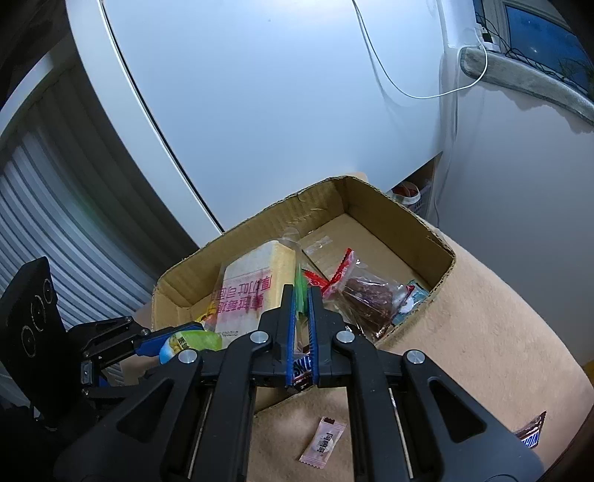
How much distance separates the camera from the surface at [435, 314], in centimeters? Estimated at 18.2 cm.
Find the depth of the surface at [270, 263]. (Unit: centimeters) Around 19.8 cm.
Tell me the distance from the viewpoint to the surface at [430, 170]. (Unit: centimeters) Roughly 62.6 cm.
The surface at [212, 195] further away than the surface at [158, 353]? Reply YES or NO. YES.
